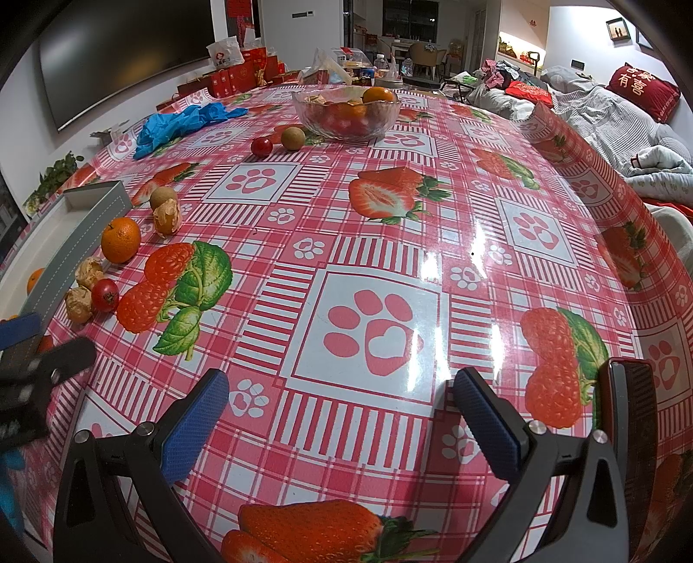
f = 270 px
[request] For this image, is pixel (422, 130) less than 40 centimeters away from the camera?
[reply] Yep
[request] Which lies at a shorter distance from the camera: pixel (156, 234) or pixel (252, 150)?
[reply] Pixel (156, 234)
[request] Using depth, how far is pixel (544, 203) from pixel (156, 234)?
[reply] 36.9 centimeters
[request] Between pixel (422, 130) and pixel (322, 122), what's the distance?
[reply] 13.8 centimeters
[request] What's the range from the camera to pixel (190, 496)?
[reply] 7.8 centimeters
